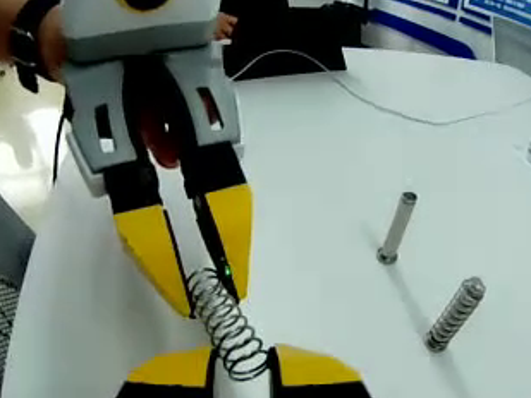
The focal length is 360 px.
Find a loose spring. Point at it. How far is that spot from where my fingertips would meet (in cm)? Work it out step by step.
Where the fingertips would meet: pixel (255, 342), depth ≈ 12.5 cm
Loose spring: pixel (224, 325), depth ≈ 12.8 cm
Forward = object depth − fingertip depth = 12.8 − 12.5 = 0.3 cm
Right of the fingertips ≈ -1.2 cm
Down from the fingertips ≈ -0.6 cm
Total distance = √(forward² + right² + down²) = √(0.3² + (-1.2)² + (-0.6)²) = 1.4 cm
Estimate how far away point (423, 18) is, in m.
2.751
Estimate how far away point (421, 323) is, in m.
0.202
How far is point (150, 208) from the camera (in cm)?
13.9
